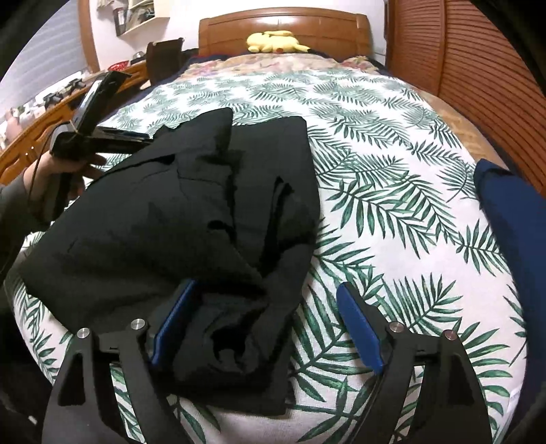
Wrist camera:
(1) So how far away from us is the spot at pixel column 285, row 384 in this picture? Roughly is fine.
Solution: The camera is 8 cm from the spot at pixel column 285, row 384.
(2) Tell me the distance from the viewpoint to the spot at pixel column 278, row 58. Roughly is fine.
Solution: Estimated at 106 cm.
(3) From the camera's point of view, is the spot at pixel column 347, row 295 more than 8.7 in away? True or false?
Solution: False
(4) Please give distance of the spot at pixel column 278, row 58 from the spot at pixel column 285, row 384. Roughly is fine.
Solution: They're about 154 cm apart.
